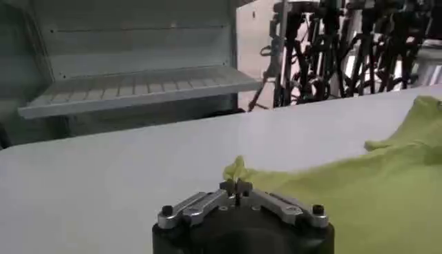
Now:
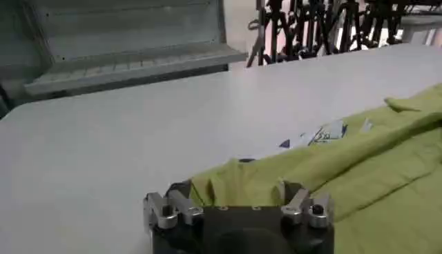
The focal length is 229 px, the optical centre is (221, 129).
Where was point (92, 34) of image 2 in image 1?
[97, 52]
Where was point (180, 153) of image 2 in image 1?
out of view
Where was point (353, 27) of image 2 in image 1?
[367, 57]
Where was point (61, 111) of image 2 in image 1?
[54, 163]
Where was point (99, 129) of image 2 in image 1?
[99, 201]
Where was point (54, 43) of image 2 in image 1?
[55, 60]
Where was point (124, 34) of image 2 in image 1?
[131, 54]
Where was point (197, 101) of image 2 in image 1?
[221, 158]
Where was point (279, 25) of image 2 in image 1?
[294, 54]
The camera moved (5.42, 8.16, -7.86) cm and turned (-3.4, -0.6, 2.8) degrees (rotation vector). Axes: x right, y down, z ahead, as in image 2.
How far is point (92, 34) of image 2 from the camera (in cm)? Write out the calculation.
Same point in image 1: (97, 52)
Lens distortion: small
Without the rotation = (97, 52) rotated by (3.4, 0.6, -2.8) degrees = (93, 43)
Parallax in y = 43 - 34 = 9 px, too small to triangulate
Depth by eye ≈ 113.7 cm
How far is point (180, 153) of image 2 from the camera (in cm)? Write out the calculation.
Same point in image 1: out of view, so can't triangulate
Depth by eye ≈ 30.1 cm
